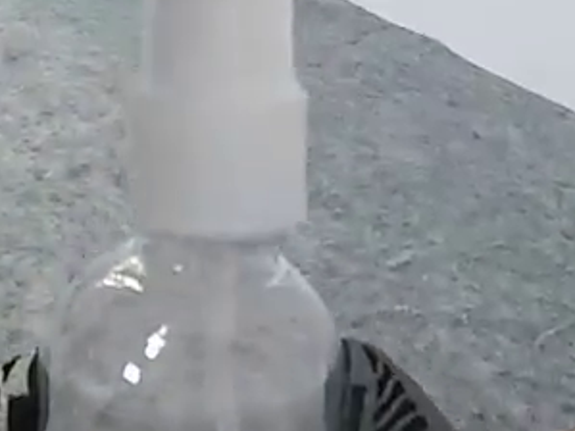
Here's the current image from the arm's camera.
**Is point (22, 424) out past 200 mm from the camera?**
No.

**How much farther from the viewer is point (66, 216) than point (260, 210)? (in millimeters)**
213 mm.

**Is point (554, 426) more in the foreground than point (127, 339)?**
No.

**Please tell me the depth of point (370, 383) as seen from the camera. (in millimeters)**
119 mm.

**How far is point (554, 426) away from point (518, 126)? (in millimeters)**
176 mm.

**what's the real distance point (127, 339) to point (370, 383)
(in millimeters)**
33 mm.

